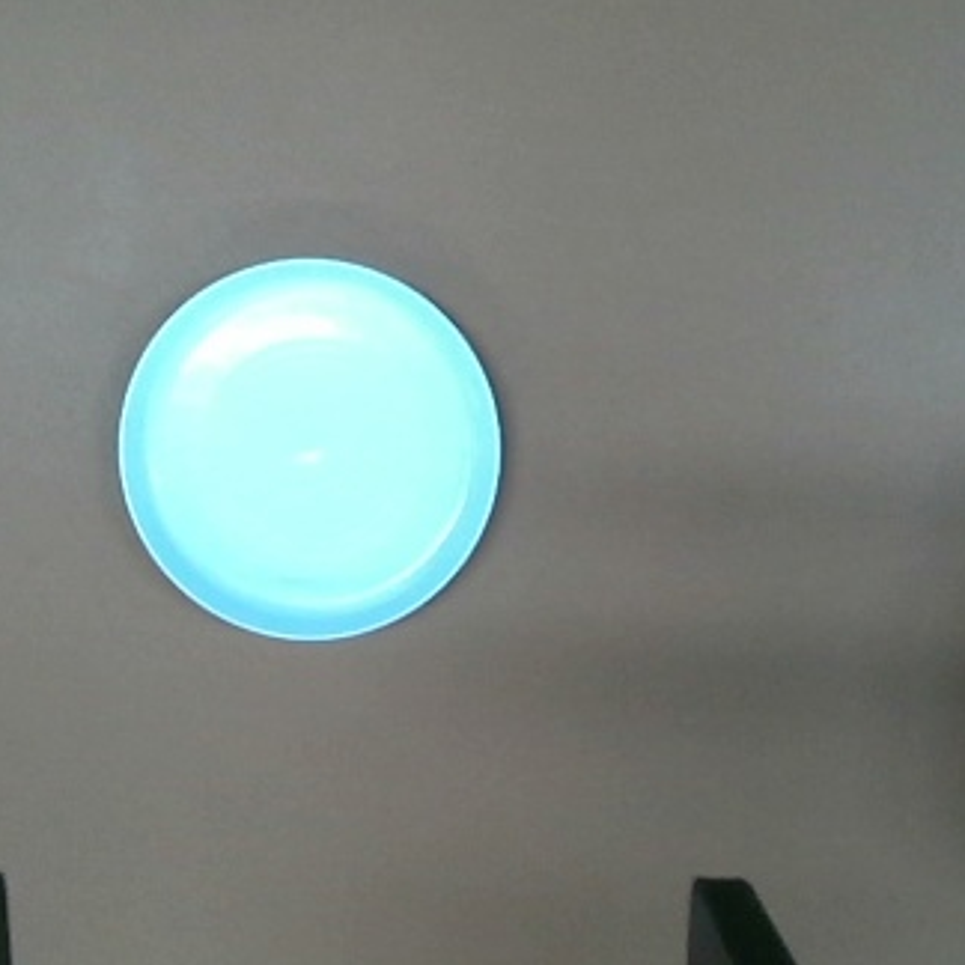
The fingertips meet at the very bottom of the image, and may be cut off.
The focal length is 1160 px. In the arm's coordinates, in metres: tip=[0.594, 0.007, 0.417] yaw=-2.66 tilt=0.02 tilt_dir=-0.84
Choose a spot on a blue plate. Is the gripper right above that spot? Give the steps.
Blue plate: at (311, 448)
Spot straight below the gripper: (405, 572)
Error right in the picture ≈ -0.046 m
Error up in the picture ≈ 0.063 m
Picture right, in the arm's axes = (cos(yaw), sin(yaw)) = (cos(-2.66), sin(-2.66)) = (-0.886, -0.463)
Picture up, in the arm's axes = (-sin(yaw), cos(yaw)) = (0.463, -0.886)
Move = error right * picture right + error up * picture up = -0.046 * (-0.886, -0.463) + 0.063 * (0.463, -0.886) = (0.070, -0.035) m
New position = tip + move = (0.594, 0.007) + (0.070, -0.035) = (0.664, -0.028) m
Distance to move = sqrt(0.070^2 + (-0.035)^2) = 0.078 m
Lined up (within 0.02 m)? 0.078 >= 0.02, so no
